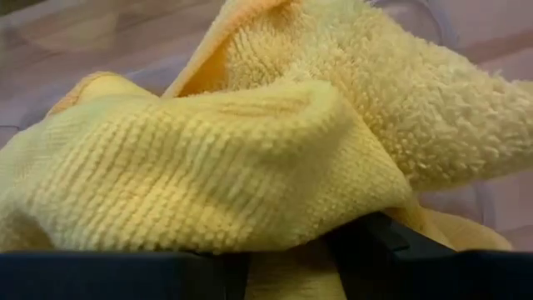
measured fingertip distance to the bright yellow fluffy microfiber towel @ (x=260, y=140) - 6 cm
